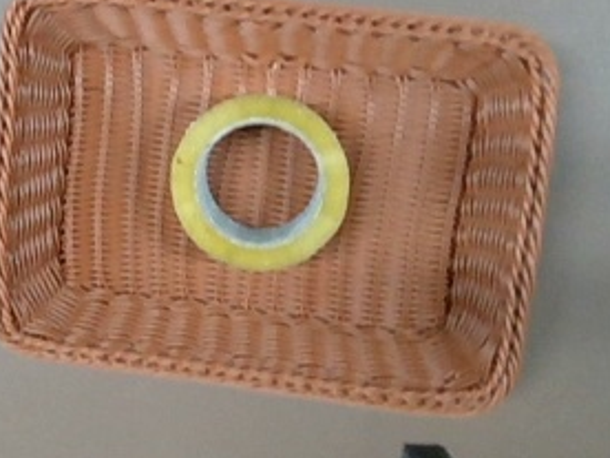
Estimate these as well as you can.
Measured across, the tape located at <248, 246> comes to 11.1 centimetres.
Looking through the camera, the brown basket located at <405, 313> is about 59.0 centimetres away.
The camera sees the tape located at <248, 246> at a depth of 54.9 centimetres.
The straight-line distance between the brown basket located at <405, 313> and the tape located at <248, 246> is 12.8 centimetres.
